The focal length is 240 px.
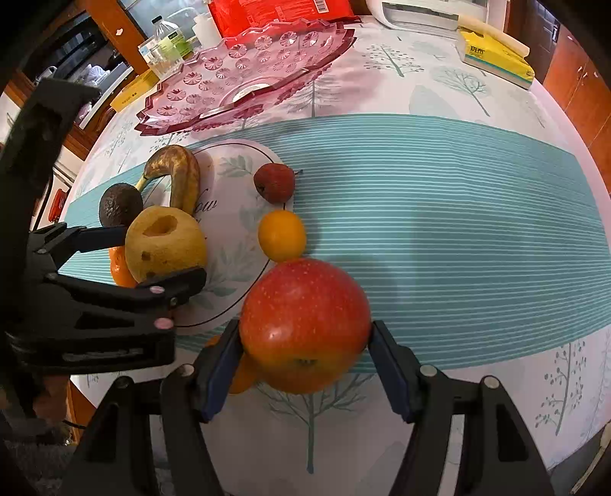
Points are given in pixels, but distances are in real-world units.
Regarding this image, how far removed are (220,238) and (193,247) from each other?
38mm

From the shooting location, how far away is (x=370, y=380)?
13.1 centimetres

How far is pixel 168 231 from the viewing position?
149 mm

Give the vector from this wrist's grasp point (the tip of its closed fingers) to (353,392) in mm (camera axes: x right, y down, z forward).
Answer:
(29, 46, 2)

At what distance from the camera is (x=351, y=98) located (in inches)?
8.04

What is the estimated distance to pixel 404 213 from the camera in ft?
0.514

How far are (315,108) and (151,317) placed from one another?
23.8 cm

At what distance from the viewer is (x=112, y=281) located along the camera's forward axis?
0.676ft

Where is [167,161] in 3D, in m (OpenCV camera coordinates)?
(-0.146, -0.106, 0.199)

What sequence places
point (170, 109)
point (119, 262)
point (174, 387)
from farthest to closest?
point (170, 109), point (119, 262), point (174, 387)

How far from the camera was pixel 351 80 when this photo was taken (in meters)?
0.216

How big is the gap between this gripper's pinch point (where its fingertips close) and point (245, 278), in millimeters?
66

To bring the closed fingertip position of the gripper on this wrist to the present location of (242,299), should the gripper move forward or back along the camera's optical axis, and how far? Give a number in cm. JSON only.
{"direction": "forward", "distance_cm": 3.6}

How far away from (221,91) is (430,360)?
39.5 centimetres

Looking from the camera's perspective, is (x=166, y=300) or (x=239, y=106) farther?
(x=239, y=106)

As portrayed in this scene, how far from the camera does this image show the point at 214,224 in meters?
0.190

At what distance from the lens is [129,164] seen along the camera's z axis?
27.4 cm

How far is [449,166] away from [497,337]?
141 millimetres

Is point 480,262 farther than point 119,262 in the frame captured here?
No

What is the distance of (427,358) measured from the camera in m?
0.126

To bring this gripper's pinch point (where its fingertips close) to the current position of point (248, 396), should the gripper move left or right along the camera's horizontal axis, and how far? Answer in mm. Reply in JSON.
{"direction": "left", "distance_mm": 42}

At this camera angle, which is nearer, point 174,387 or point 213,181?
point 174,387

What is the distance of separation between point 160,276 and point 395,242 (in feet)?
0.491

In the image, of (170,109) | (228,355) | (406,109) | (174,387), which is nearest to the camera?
(174,387)

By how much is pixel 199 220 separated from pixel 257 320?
0.143m

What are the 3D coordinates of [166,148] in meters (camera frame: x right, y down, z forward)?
(-0.155, -0.126, 0.203)

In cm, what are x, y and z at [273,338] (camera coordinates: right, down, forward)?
(-1.3, 3.0, 8.8)
